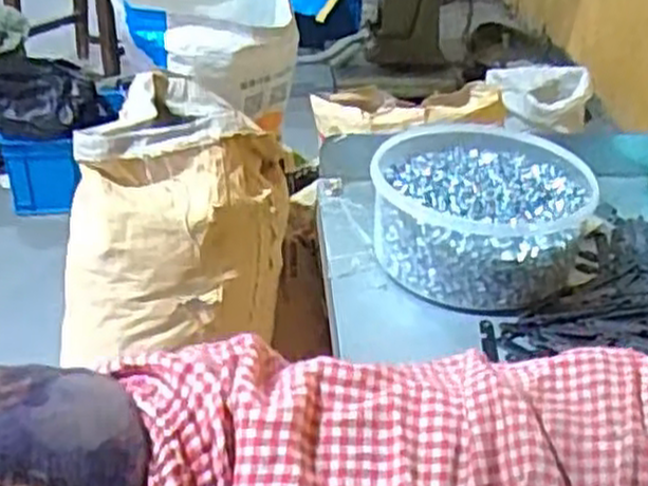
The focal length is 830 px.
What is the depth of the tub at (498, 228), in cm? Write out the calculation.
Endpoints: (374, 203), (600, 203)
Real span ≈ 16.0 cm
Span in the image = 600 - 374 = 226 px
Depth = focal length · real span / span in the image = 830 · 16.0 / 226 = 58.8 cm
